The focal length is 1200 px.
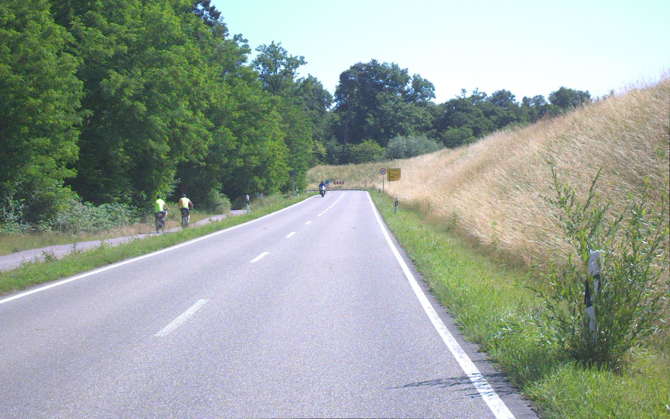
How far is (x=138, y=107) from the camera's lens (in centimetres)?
5189

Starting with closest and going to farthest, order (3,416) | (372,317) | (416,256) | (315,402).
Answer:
(3,416) < (315,402) < (372,317) < (416,256)

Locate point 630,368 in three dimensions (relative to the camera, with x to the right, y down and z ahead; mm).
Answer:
(2241, 1219, 9012)

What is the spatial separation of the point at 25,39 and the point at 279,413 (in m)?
37.5

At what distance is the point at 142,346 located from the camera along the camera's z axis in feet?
37.6

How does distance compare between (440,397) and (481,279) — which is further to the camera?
(481,279)

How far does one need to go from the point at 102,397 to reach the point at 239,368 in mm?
1643

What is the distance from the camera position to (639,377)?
8.95m

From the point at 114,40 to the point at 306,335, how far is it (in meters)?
39.9

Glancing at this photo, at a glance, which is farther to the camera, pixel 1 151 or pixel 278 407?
pixel 1 151

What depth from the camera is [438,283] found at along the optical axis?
1850 centimetres

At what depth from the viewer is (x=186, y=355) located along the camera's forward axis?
10.9m

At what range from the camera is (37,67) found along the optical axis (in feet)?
139

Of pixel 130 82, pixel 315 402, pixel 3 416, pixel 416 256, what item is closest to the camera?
pixel 3 416

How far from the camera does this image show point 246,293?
56.5 ft

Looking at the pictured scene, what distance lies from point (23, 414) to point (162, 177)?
52082 mm

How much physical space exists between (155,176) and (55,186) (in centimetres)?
1590

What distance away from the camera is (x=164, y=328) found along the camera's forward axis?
13035 millimetres

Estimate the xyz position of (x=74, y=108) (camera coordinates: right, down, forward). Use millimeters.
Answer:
(-10198, -3786, 47259)

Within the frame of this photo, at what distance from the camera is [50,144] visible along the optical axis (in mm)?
46961

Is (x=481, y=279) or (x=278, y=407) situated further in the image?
(x=481, y=279)

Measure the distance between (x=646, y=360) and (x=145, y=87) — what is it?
43981 millimetres

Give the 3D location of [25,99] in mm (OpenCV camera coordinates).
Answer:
(-11187, -3823, 43591)
